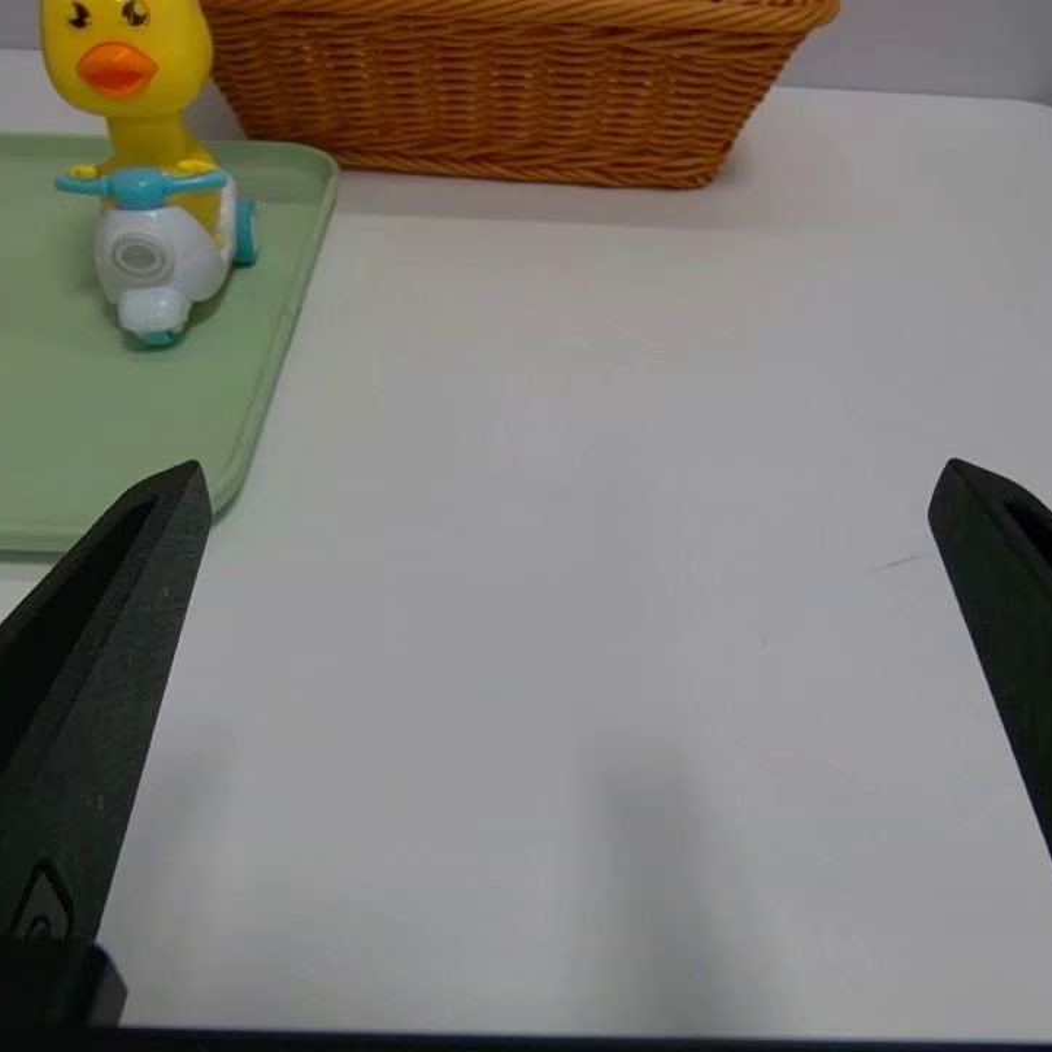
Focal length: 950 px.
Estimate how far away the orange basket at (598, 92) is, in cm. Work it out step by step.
Actual span ≈ 23.8 cm
Opposite edges: (224, 93), (764, 93)
Span in pixels = 764 − 224 = 540 px
Distance from the camera = focal length × actual span / span in pixels = 950 × 23.8 / 540 = 41.9 cm
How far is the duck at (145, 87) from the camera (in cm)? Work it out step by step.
Actual span ≈ 4.4 cm
Opposite edges: (55, 89), (203, 86)
Span in pixels = √((203 − 55)² + (89 − 86)²) = 148 px
Distance from the camera = focal length × actual span / span in pixels = 950 × 4.4 / 148 = 28.2 cm
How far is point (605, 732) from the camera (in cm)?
22.3
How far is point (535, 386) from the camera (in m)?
0.326
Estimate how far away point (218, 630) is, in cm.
24.2
